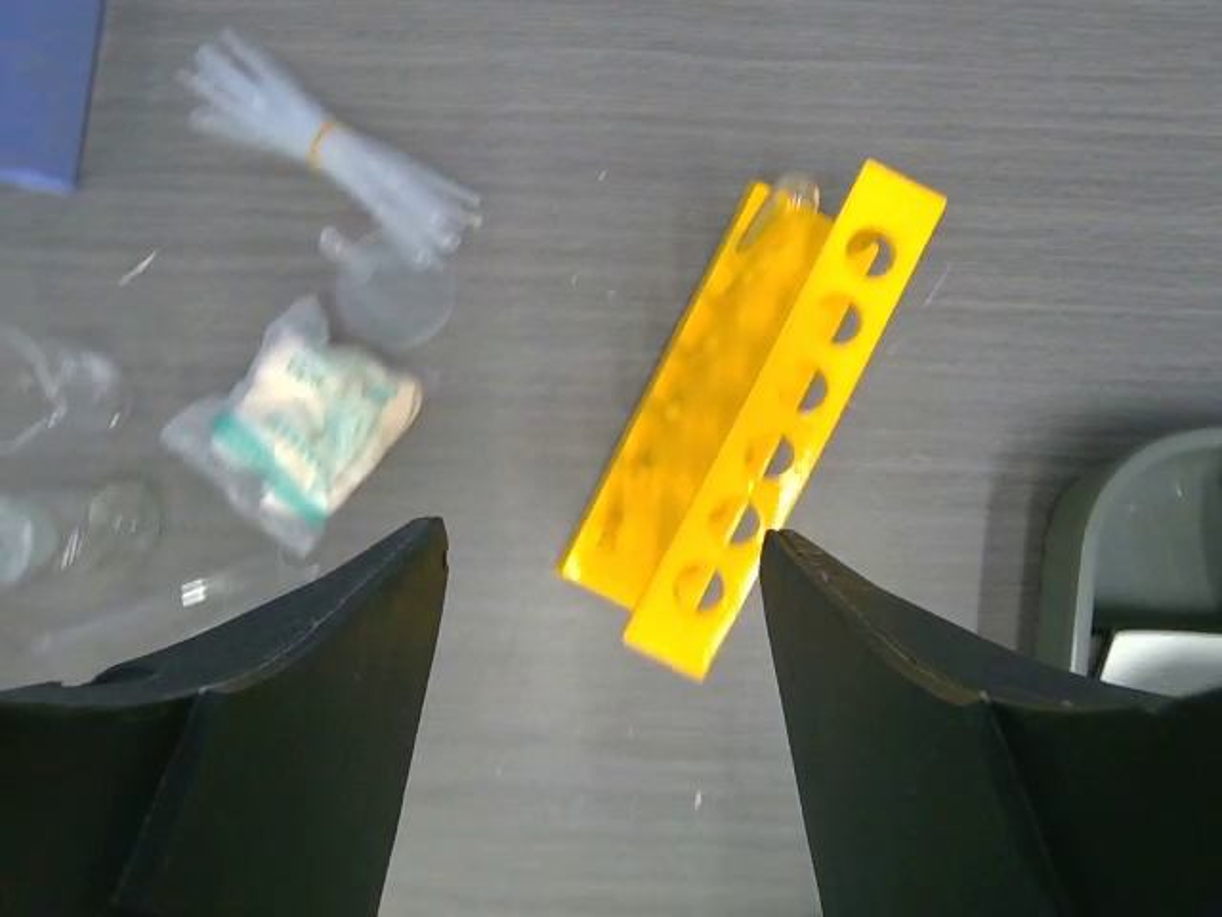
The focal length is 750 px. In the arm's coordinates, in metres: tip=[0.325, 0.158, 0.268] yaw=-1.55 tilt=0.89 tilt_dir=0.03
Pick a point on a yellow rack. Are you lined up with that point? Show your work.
Yellow rack: pixel (774, 342)
Spot straight below the gripper: (612, 498)
Offset right in the picture ≈ 0.068 m
Offset up in the picture ≈ 0.070 m
Picture right, in the arm's axes = (cos(yaw), sin(yaw)) = (cos(-1.55), sin(-1.55)) = (0.021, -1.000)
Picture up, in the arm's axes = (-sin(yaw), cos(yaw)) = (1.000, 0.021)
Move = offset right · picture right + offset up · picture up = 0.068 · (0.021, -1.000) + 0.070 · (1.000, 0.021) = (0.071, -0.067) m
Goal = tip + move = (0.325, 0.158) + (0.071, -0.067) = (0.396, 0.091) m
Length of the move = √(0.071² + (-0.067)²) = 0.098 m
Lined up (within 0.02 m)? 0.098 ≥ 0.02, so no
